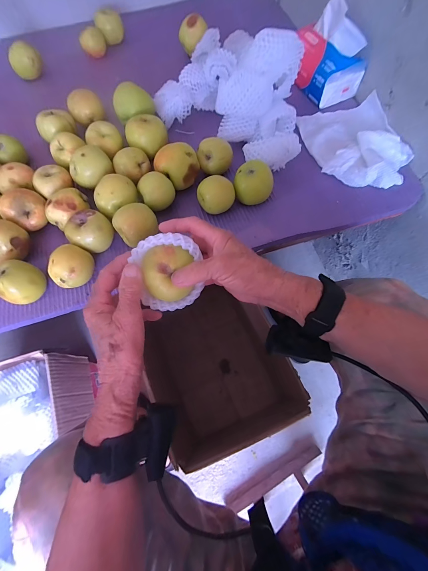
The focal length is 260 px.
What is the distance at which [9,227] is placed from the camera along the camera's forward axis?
0.374 metres

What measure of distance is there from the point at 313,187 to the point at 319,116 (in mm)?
177

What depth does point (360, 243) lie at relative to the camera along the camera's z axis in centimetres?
63.8

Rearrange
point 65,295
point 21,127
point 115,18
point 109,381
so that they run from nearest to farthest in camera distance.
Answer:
point 109,381, point 65,295, point 21,127, point 115,18

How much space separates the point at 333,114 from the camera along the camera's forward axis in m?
0.501

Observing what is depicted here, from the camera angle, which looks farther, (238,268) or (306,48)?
(306,48)

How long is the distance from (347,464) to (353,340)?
0.215 meters

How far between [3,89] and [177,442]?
0.906 m

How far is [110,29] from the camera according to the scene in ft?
1.955

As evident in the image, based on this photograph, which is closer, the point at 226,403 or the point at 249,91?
the point at 249,91

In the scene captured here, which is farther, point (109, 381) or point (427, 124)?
point (427, 124)

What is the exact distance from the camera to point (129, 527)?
230mm

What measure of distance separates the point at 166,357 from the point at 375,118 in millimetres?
725

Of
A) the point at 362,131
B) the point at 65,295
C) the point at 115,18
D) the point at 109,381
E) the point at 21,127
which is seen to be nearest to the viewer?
the point at 109,381

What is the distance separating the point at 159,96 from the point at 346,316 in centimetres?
51.4

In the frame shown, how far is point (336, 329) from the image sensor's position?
26.7 cm

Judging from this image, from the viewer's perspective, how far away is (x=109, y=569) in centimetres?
21.0

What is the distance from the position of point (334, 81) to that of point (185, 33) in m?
0.337

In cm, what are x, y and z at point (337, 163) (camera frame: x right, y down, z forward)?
(21.5, -21.2, 44.7)

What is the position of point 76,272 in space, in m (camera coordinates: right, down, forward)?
(-0.189, -0.017, 0.354)

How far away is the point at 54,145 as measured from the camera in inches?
17.59

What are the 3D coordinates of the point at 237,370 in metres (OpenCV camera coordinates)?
(0.067, 0.241, 0.728)

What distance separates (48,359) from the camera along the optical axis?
0.514 meters
